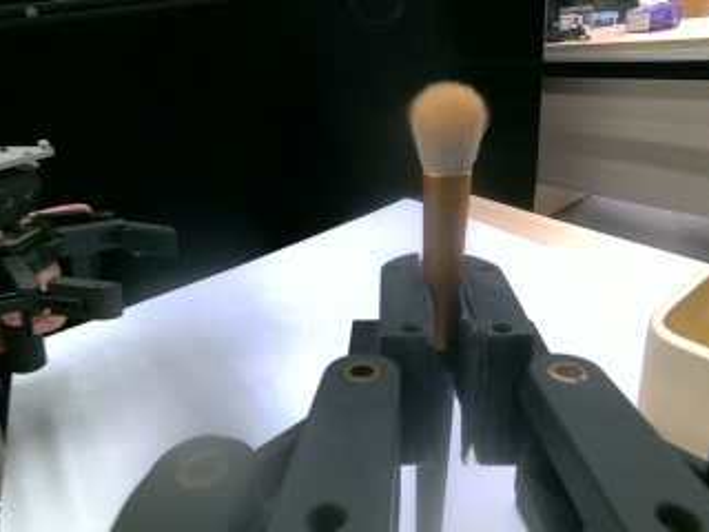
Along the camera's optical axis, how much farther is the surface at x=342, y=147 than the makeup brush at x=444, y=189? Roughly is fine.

From the camera, the surface at x=342, y=147 is more distant than the makeup brush at x=444, y=189 by 137 centimeters.

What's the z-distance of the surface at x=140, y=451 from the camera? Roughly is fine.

The camera is separated from the surface at x=140, y=451 by 35 centimeters.

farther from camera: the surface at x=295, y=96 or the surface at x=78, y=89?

Comparing the surface at x=78, y=89 and the surface at x=295, y=96, the more distant object is the surface at x=295, y=96.

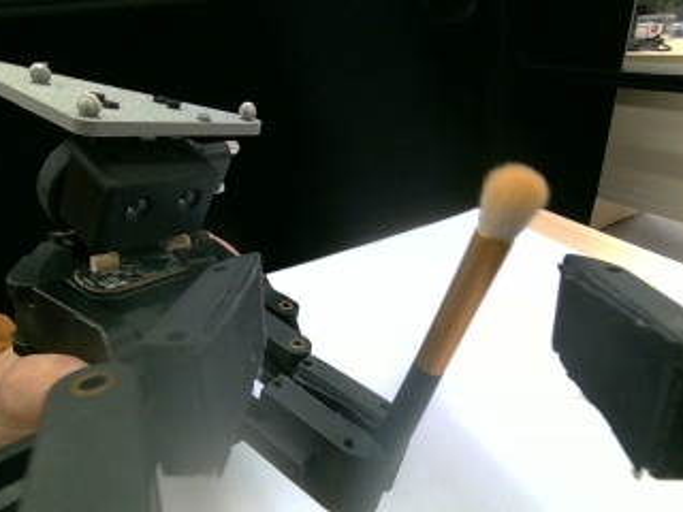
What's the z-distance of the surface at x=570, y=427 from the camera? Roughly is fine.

The camera is separated from the surface at x=570, y=427 by 30 centimeters.

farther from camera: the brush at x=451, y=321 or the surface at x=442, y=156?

Comparing the surface at x=442, y=156 and the brush at x=451, y=321, the more distant object is the surface at x=442, y=156.

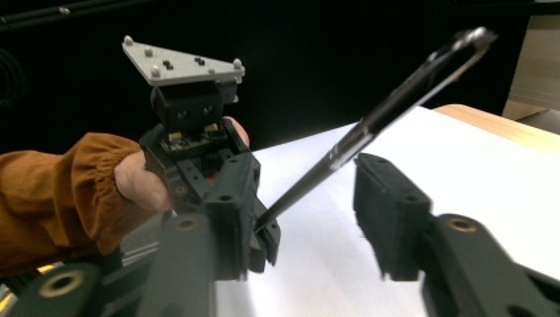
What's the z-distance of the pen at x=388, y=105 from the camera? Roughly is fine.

The camera is separated from the pen at x=388, y=105 by 7 centimeters.

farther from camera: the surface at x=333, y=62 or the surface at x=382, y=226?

Comparing the surface at x=382, y=226 and the surface at x=333, y=62, the more distant object is the surface at x=333, y=62.

